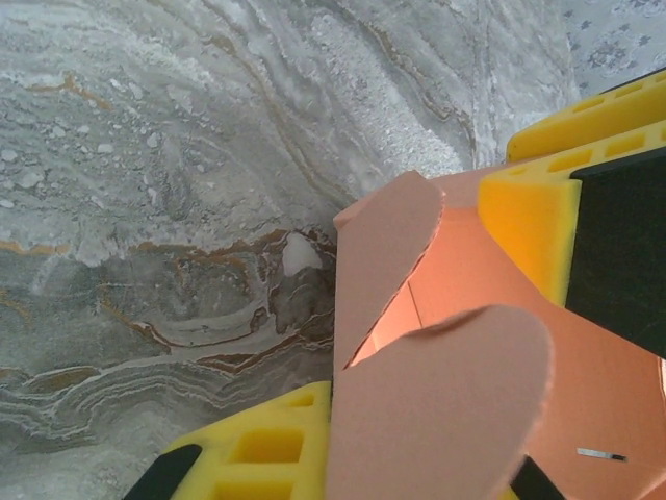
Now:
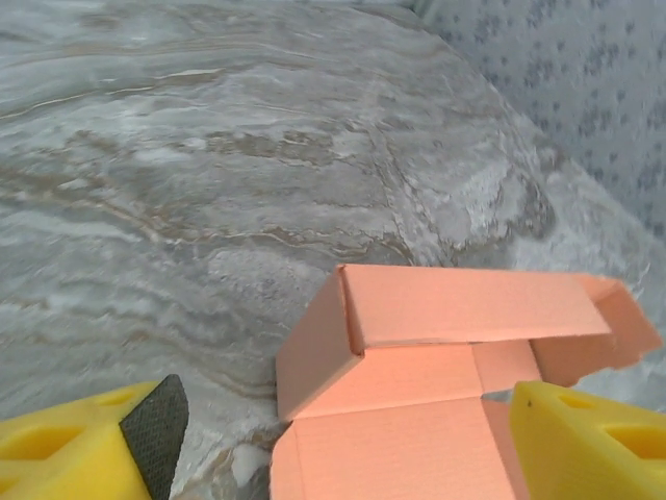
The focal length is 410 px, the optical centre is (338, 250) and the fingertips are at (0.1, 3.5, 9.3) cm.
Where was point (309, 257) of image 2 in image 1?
[401, 86]
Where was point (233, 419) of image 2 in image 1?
[296, 202]
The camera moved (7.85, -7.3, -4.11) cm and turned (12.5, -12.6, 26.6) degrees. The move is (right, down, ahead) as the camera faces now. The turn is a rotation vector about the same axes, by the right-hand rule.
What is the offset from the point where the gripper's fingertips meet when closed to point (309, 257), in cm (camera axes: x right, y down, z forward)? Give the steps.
In image 1: (401, 86)
Lens distortion: small
Corrected for the turn = (401, 86) rotated by (-12.5, 12.6, -26.6) degrees = (427, 146)
Shift in x = 427 − 309 = 118 px
Pixels from centre = 427 − 338 = 89 px
Depth = (focal length × move right − pixels from centre × move ahead) / shift = (410 × 7.85 − 89 × (-4.11)) / 118 = (3218.5 − (-365.79)) / 118 = 3584.29 / 118 = 30.4 cm
Right of the camera = (x − centre x) × depth / focal length = (309 − 338) × 30.4 / 410 = -2.2 cm
Down from the camera = (y − centre y) × depth / focal length = (257 − 250) × 30.4 / 410 = 0.5 cm
From the fingertips = (right, down, depth) − fingertips = (-2.2, 0.5, 30.4) − (0.1, 3.5, 9.3) = (-2.3, -3.0, 21.1) cm
Between the fingers? no
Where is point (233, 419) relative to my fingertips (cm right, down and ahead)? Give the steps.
In image 1: (296, 202)
Lens distortion: small
Corrected for the turn = (296, 202) rotated by (-12.5, 12.6, -26.6) degrees = (387, 292)
Shift in x = 387 − 233 = 154 px
Pixels from centre = 387 − 338 = 49 px
Depth = (focal length × move right − pixels from centre × move ahead) / shift = (410 × 7.85 − 49 × (-4.11)) / 154 = (3218.5 − (-201.39)) / 154 = 3419.89 / 154 = 22.2 cm
Right of the camera = (x − centre x) × depth / focal length = (233 − 338) × 22.2 / 410 = -5.7 cm
Down from the camera = (y − centre y) × depth / focal length = (419 − 250) × 22.2 / 410 = 9.2 cm
From the fingertips = (right, down, depth) − fingertips = (-5.7, 9.2, 22.2) − (0.1, 3.5, 9.3) = (-5.8, 5.7, 12.9) cm
Between the fingers? no
